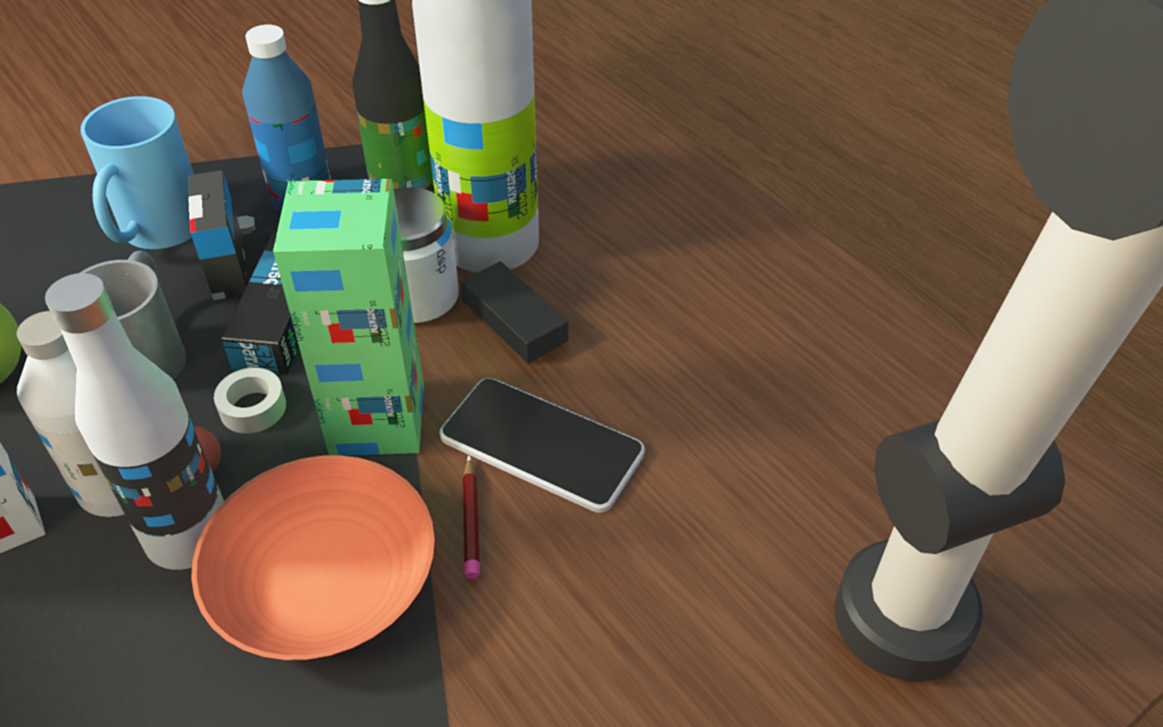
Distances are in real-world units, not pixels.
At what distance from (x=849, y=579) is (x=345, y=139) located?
66.4 centimetres

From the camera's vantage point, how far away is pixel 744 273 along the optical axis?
93.3 cm

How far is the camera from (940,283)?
6.823 ft

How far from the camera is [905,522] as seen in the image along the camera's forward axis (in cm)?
59.0

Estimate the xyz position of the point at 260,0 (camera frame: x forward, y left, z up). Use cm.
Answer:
(125.2, 37.6, 42.5)

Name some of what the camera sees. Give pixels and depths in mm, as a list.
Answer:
- mug [139, 172]: 892 mm

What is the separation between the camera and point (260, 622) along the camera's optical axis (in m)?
0.691

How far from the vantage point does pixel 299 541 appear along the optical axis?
738 millimetres

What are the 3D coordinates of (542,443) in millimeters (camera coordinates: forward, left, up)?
(794, 29, -59)

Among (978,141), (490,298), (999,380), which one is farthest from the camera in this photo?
(978,141)

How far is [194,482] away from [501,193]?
0.338 m

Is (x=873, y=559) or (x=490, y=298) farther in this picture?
(x=490, y=298)

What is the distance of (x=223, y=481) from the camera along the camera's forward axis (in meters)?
0.778

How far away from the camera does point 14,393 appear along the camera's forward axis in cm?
83.5

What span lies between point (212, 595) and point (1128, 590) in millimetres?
607

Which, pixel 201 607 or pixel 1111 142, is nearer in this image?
pixel 1111 142

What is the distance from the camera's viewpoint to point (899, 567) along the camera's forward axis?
0.632 meters

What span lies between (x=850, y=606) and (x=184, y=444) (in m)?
0.429
